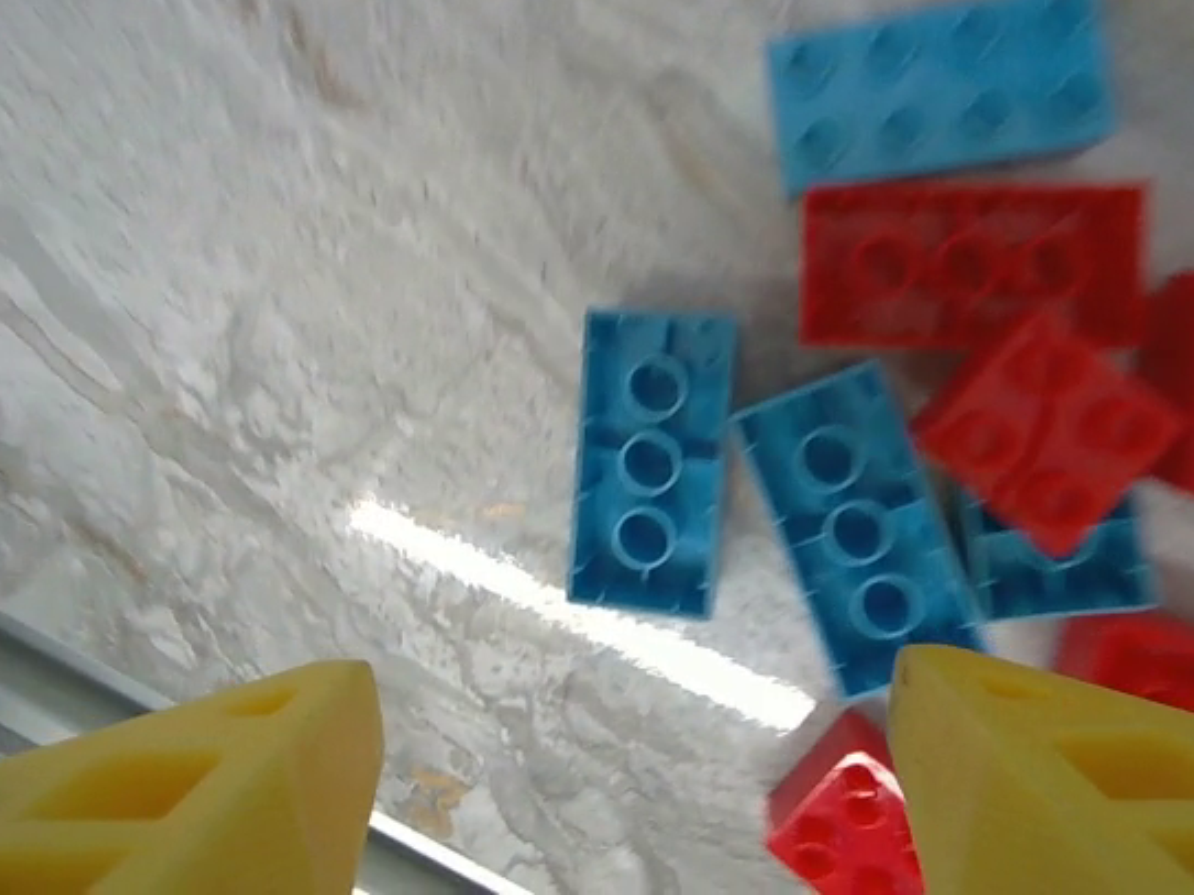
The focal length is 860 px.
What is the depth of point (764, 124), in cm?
19.4
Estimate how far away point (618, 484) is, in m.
0.185
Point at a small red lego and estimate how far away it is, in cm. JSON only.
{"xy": [838, 830], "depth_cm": 18.2}
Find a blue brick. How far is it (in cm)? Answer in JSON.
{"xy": [1001, 75], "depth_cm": 16.6}
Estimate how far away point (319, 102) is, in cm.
21.3
